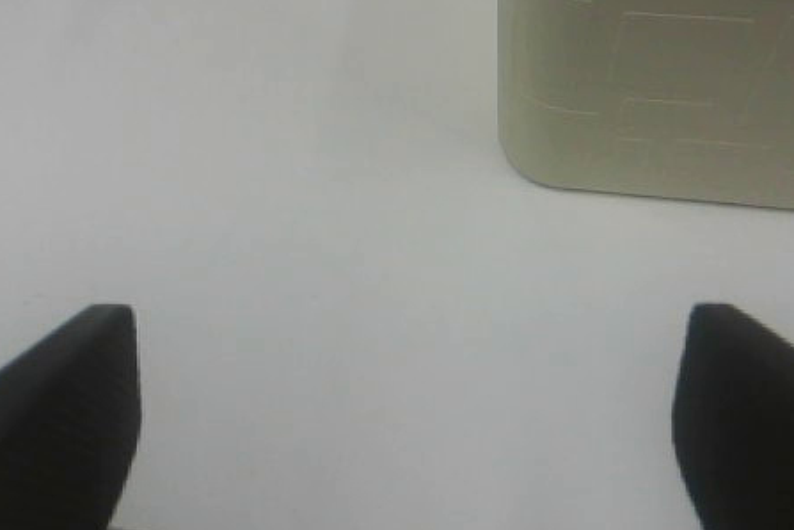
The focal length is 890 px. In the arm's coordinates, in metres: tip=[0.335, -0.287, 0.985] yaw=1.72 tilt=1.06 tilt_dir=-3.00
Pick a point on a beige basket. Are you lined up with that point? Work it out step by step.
Beige basket: pixel (711, 45)
Spot straight below the gripper: below the image
Offset right in the image ~ 0.122 m
Offset up in the image ~ 0.190 m
Image right, in the arm's axes = (cos(yaw), sin(yaw)) = (cos(1.72), sin(1.72)) = (-0.149, 0.989)
Image up, in the arm's axes = (-sin(yaw), cos(yaw)) = (-0.989, -0.149)
Move = offset right * image right + offset up * image up = 0.122 * (-0.149, 0.989) + 0.190 * (-0.989, -0.149) = (-0.206, 0.092) m
Target = tip + move = (0.335, -0.287) + (-0.206, 0.092) = (0.129, -0.195) m
Distance to move = sqrt((-0.206)**2 + 0.092**2) = 0.226 m
Lined up (within 0.02 m)? 0.226 >= 0.02, so no
